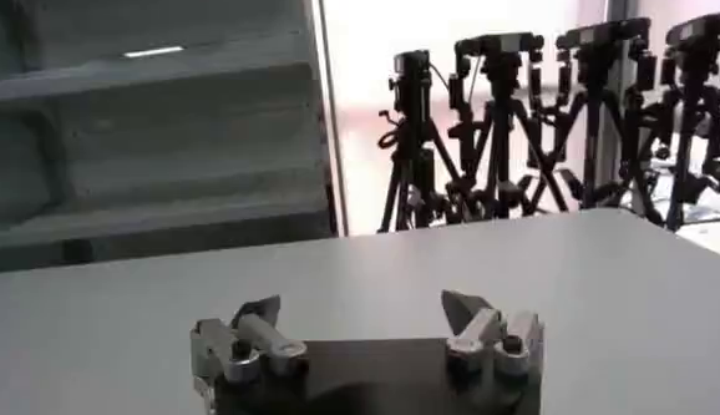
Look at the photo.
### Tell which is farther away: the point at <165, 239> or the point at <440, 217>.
point at <165, 239>

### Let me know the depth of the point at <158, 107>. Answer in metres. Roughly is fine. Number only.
1.3

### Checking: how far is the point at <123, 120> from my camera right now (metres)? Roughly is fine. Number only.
1.3

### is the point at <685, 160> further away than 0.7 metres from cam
Yes

